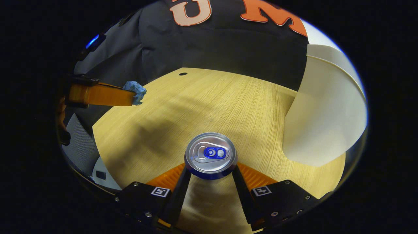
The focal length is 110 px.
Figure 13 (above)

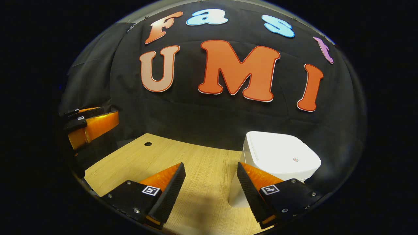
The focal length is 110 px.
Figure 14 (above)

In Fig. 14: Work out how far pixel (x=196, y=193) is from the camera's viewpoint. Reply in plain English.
I'd say 32.2 centimeters.
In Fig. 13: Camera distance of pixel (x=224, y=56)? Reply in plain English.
47.8 centimeters, roughly.
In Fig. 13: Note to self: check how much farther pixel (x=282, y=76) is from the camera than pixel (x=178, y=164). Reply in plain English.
by 20.9 centimeters
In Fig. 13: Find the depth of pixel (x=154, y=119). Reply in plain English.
It's 27.9 centimeters away.
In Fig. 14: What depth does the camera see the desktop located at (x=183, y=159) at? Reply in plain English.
The desktop located at (x=183, y=159) sits about 53.9 centimeters away.
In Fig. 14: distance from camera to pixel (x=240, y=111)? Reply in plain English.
Maybe 49.0 centimeters.
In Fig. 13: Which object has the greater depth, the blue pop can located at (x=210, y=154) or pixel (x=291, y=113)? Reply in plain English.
Pixel (x=291, y=113) is deeper.
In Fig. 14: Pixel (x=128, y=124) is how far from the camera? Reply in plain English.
Approximately 59.3 centimeters.
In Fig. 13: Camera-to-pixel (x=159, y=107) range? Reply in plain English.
31.9 centimeters from the camera.
